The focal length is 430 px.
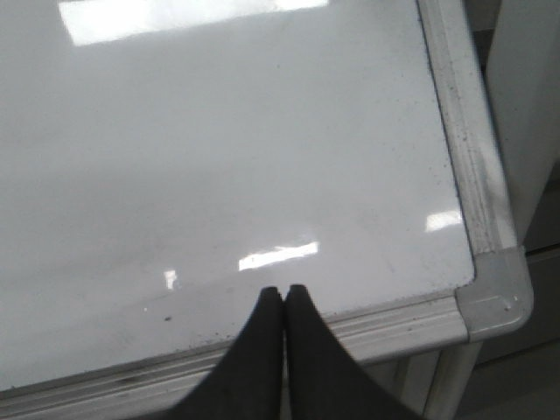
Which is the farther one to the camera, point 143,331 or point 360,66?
point 360,66

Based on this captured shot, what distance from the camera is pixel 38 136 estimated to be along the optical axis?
17.8 cm

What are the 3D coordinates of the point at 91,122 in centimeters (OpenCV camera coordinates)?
(-8.0, -3.3, 18.1)

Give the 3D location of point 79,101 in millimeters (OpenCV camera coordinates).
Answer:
(-85, -42, 181)

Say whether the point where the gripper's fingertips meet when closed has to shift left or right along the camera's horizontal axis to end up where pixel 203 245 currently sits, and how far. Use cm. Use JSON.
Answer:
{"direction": "left", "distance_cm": 3.5}

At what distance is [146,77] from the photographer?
0.187 meters

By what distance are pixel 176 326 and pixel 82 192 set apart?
6.7 cm

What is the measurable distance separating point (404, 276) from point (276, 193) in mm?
69

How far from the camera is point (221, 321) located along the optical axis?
6.93 inches

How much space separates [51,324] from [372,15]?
196 mm

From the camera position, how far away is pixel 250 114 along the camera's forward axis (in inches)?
7.61

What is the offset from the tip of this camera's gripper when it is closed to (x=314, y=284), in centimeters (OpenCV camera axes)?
(1.3, 0.5, 7.0)

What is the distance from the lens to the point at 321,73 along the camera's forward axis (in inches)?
7.93

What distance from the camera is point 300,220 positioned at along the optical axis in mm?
192

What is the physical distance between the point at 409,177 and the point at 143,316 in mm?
134

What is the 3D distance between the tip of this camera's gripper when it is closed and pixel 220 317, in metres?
0.067

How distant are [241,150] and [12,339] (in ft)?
0.383

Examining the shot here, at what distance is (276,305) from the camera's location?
0.099 m

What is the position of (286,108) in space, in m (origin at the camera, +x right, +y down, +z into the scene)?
(0.001, -0.043, 0.197)

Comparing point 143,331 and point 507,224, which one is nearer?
point 143,331

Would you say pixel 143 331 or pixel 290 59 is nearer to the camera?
pixel 143 331

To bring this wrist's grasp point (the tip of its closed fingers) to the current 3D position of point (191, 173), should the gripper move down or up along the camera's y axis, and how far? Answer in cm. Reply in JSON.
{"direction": "up", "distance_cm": 4.4}

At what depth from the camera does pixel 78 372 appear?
17.0 centimetres

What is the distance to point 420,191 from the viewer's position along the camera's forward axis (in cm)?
20.4

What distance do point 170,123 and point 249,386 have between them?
0.140 metres
